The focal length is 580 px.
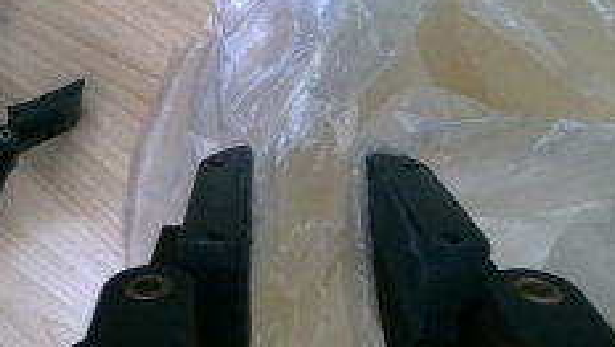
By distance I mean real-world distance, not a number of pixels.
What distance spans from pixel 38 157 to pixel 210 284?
0.233 m

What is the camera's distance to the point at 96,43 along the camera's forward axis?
0.282 meters

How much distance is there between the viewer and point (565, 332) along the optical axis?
0.214ft

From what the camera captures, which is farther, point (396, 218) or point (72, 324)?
point (72, 324)

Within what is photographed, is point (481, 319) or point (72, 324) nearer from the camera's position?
point (481, 319)

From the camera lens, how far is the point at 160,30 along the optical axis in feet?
0.918

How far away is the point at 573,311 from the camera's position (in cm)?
7.0

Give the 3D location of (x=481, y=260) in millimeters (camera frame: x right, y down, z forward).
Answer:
(22, 11, 76)

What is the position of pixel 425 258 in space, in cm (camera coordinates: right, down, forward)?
(1.5, 1.1, 7.6)

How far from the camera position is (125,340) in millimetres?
60

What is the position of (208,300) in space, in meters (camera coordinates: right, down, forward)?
(-0.014, 0.017, 0.077)

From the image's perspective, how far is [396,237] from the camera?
0.087m

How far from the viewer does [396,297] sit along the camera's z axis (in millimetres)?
86

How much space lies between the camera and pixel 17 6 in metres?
0.291

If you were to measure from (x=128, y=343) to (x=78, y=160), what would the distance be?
9.21 inches

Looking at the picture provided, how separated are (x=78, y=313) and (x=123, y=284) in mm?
216

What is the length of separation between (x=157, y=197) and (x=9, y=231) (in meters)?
0.078

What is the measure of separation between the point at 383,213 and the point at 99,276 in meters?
0.205

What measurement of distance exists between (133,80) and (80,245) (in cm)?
8.3

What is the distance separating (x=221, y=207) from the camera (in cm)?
8.4
